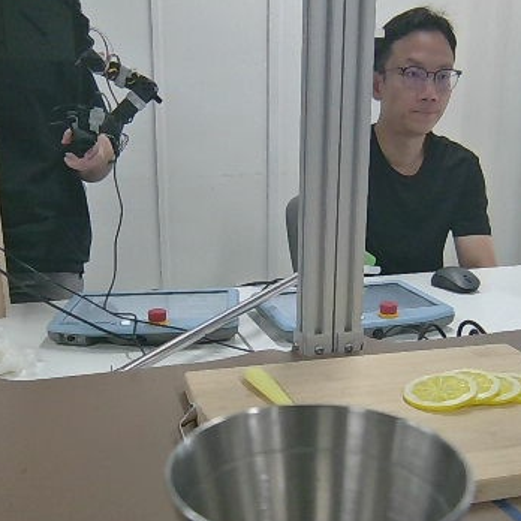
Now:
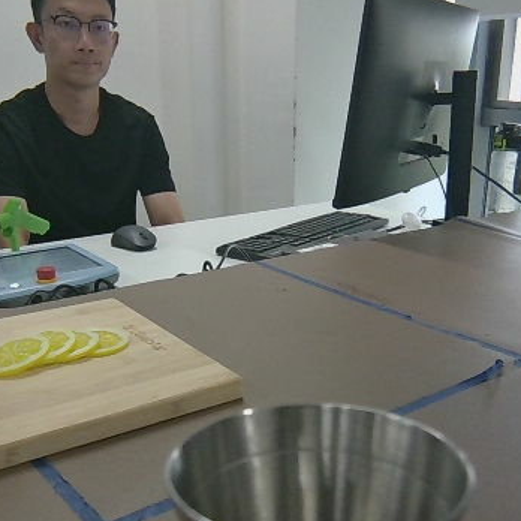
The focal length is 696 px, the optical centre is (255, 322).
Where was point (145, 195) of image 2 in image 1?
[458, 236]
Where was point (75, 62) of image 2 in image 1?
[415, 110]
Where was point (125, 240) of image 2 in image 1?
[447, 280]
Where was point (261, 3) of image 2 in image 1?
out of view
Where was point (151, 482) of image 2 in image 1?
out of view
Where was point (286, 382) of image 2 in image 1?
out of view
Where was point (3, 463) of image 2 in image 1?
[471, 498]
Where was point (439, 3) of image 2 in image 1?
out of view
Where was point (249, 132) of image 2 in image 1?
out of view
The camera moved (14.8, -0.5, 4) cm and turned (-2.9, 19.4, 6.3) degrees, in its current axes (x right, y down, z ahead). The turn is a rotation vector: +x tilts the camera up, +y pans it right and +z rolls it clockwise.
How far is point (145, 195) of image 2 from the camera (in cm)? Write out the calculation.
Match in image 1: (458, 236)
Lens distortion: small
Corrected for the turn = (458, 236) rotated by (2.9, -19.4, -6.3) degrees = (206, 195)
Parallax in x = 206 - 145 = 61 px
Pixels from centre = 206 - 255 = -49 px
Depth = (focal length * move right - pixels from centre * move ahead) / parallax = (696 * 14.8 - (-49) * 4) / 61 = (10300.8 - (-196)) / 61 = 10496.8 / 61 = 172.1 cm
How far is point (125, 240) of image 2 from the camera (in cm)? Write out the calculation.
Match in image 1: (447, 280)
Lens distortion: small
Corrected for the turn = (447, 280) rotated by (2.9, -19.4, -6.3) degrees = (200, 239)
Parallax in x = 200 - 125 = 75 px
Pixels from centre = 200 - 255 = -55 px
Depth = (focal length * move right - pixels from centre * move ahead) / parallax = (696 * 14.8 - (-55) * 4) / 75 = (10300.8 - (-220)) / 75 = 10520.8 / 75 = 140.3 cm
